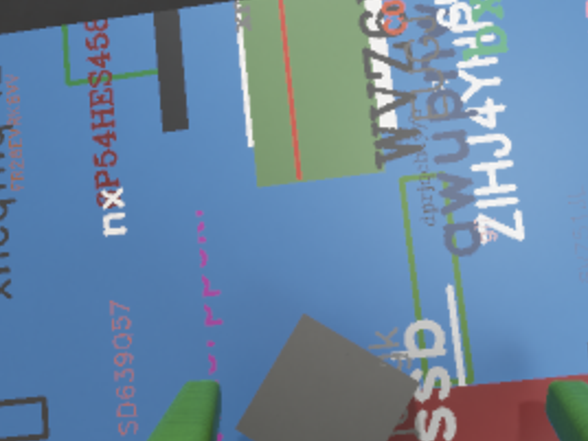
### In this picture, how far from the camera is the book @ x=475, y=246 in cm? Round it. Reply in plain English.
15 cm, roughly.

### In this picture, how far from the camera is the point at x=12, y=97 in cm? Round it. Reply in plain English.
16 cm, roughly.

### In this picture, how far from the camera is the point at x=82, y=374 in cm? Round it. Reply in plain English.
15 cm, roughly.

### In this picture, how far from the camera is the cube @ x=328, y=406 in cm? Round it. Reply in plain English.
12 cm, roughly.

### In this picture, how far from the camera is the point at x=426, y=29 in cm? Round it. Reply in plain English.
16 cm, roughly.

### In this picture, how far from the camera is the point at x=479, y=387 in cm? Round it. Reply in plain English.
14 cm, roughly.

